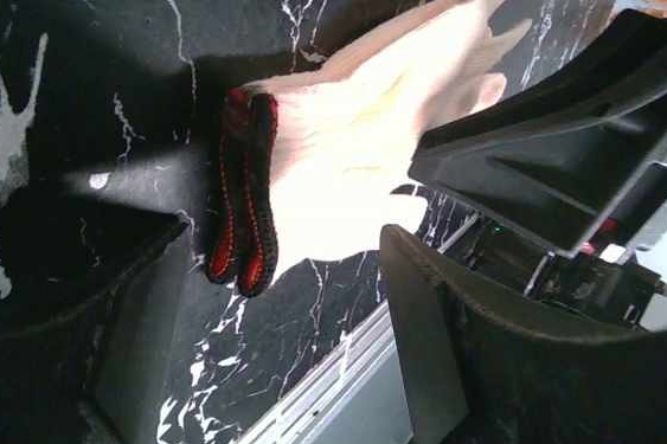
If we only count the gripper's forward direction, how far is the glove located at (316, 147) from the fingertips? Estimated 2.8 cm.
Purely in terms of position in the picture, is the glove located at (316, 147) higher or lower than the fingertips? In the picture, the glove located at (316, 147) appears higher than the fingertips.
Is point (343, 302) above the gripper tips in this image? No.
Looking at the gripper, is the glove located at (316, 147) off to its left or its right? right
